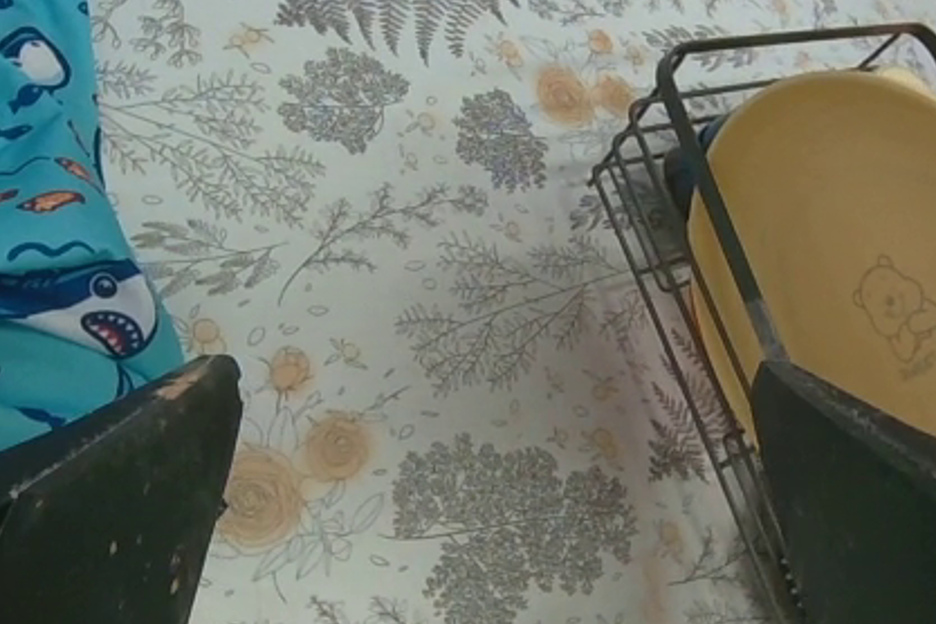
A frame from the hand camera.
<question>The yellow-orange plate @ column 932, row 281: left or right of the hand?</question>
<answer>Right, no doubt.</answer>
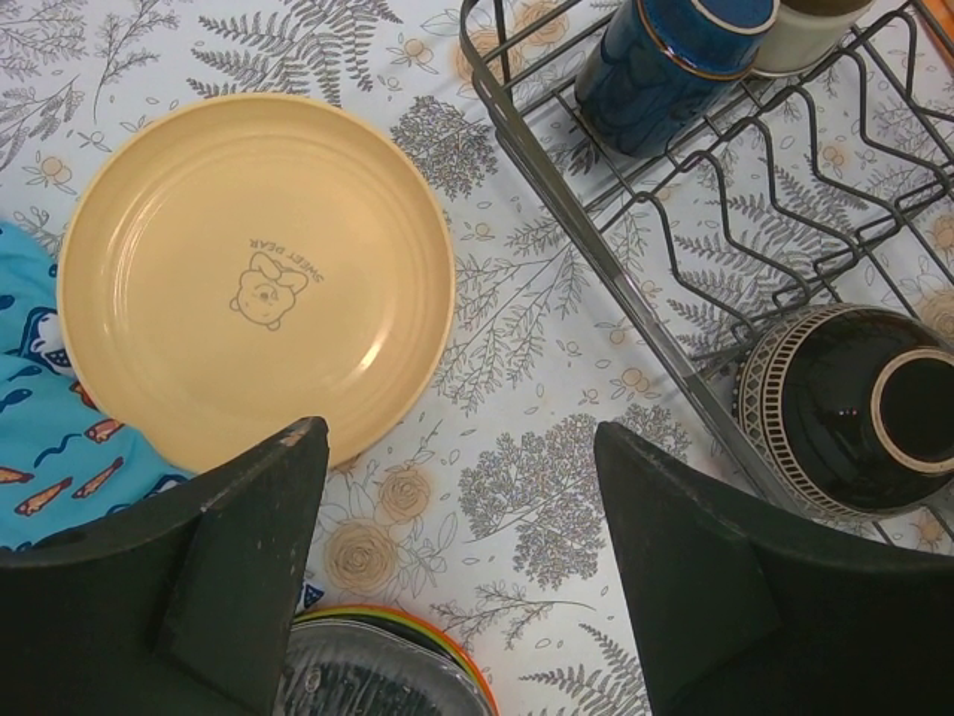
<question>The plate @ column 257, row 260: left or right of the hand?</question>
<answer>Left, no doubt.</answer>
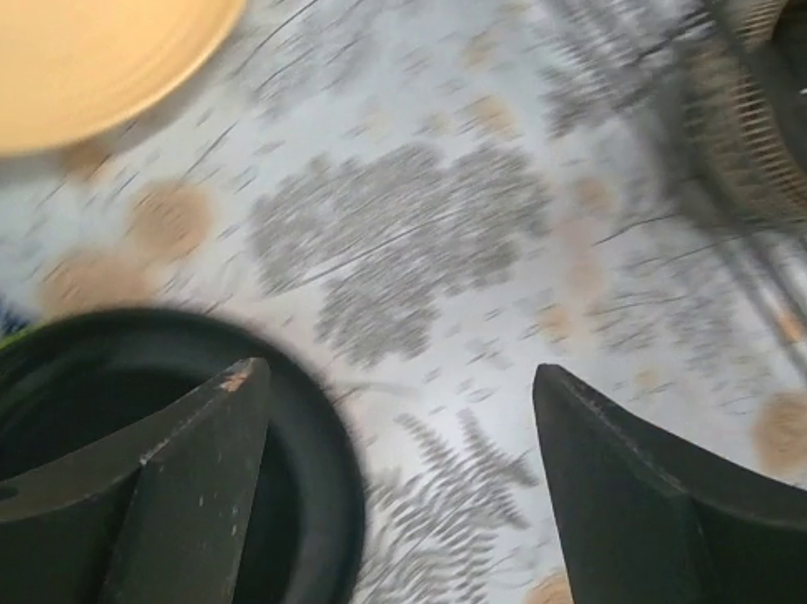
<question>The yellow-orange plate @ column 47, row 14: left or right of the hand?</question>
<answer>Left, no doubt.</answer>
